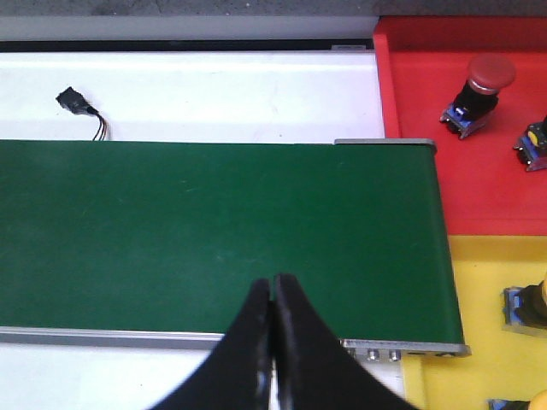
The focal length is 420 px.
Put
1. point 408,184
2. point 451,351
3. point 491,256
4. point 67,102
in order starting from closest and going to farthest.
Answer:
point 451,351 < point 408,184 < point 491,256 < point 67,102

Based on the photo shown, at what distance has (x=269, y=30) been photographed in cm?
45.9

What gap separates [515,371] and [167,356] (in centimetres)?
25.8

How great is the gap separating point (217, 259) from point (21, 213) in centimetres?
15.7

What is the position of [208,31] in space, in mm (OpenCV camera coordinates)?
(-75, -182, 465)

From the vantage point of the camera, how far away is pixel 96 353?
0.33 meters

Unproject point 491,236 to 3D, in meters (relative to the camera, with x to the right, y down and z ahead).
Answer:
(0.164, 0.031, 0.321)

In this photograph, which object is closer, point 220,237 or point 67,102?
point 220,237

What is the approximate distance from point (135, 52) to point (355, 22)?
24.9 centimetres

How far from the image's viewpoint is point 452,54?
17.74 inches

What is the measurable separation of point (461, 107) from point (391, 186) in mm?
129

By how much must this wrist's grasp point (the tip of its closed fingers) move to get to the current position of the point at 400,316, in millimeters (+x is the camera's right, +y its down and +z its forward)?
(77, 44, 147)

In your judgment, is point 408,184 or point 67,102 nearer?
point 408,184

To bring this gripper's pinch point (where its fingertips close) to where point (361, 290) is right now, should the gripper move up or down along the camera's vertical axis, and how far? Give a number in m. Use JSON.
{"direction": "down", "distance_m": 0.030}

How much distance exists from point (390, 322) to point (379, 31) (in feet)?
1.00

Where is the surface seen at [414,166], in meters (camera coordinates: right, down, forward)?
(0.103, -0.022, 0.314)

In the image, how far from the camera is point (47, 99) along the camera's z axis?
45.4cm

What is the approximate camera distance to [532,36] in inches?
16.81

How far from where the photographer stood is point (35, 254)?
30.3cm

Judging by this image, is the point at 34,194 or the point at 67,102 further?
the point at 67,102

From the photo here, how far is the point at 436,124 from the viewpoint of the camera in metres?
0.41

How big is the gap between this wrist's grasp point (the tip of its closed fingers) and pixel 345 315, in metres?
0.16

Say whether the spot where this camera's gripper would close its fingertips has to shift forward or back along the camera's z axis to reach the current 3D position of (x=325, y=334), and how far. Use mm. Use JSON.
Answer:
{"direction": "back", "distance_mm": 34}

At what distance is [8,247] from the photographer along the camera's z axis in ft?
1.00

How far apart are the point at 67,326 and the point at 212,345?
9.6 centimetres

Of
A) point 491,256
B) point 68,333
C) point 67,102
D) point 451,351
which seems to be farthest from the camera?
point 67,102

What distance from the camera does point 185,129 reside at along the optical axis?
424mm
